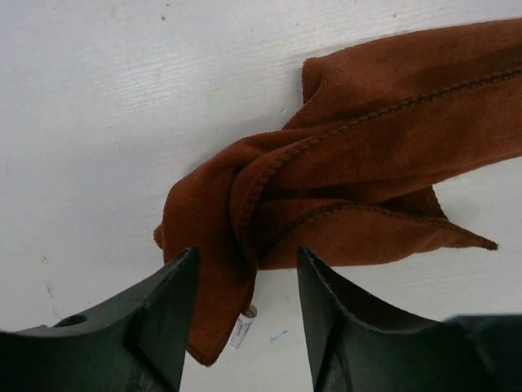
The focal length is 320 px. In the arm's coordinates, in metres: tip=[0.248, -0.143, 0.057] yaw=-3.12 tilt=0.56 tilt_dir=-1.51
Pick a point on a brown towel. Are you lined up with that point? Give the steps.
Brown towel: pixel (406, 112)
Where the gripper would land: (249, 243)
Gap right in the image: about 0.073 m
Gap up in the image: about 0.062 m
Image right, in the arm's axes = (cos(yaw), sin(yaw)) = (cos(-3.12), sin(-3.12)) = (-1.000, -0.022)
Image up, in the arm's axes = (-sin(yaw), cos(yaw)) = (0.022, -1.000)
Move = gap right * image right + gap up * image up = 0.073 * (-1.000, -0.022) + 0.062 * (0.022, -1.000) = (-0.072, -0.064) m
Target = tip + move = (0.248, -0.143) + (-0.072, -0.064) = (0.176, -0.207) m
Distance to move = sqrt((-0.072)^2 + (-0.064)^2) = 0.096 m
Lined up (within 0.02 m)? 0.096 >= 0.02, so no
